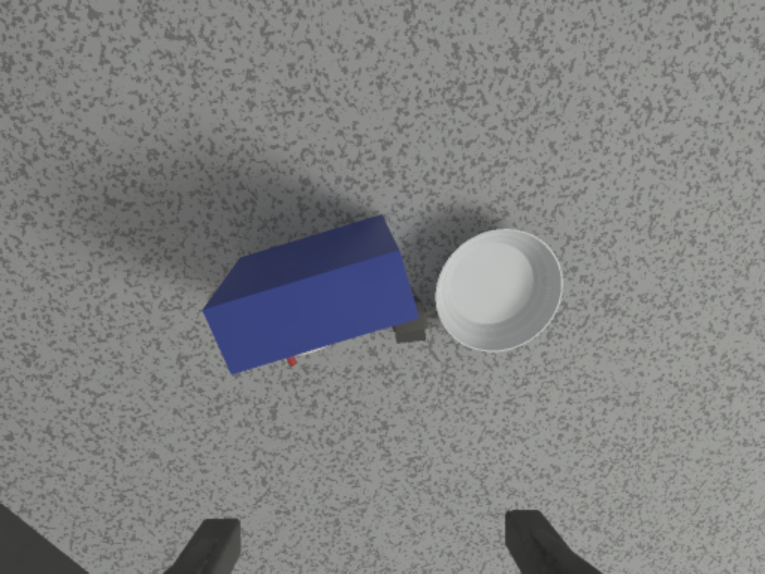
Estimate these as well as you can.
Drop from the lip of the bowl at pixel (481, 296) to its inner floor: 1.7 centimetres
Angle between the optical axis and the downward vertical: 19 degrees
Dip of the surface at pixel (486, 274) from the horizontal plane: 0 degrees
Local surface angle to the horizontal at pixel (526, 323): 53 degrees
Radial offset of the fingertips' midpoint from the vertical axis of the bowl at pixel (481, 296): 9.0 centimetres
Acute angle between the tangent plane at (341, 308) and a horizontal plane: 0 degrees
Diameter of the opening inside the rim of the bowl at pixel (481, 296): 7.8 centimetres
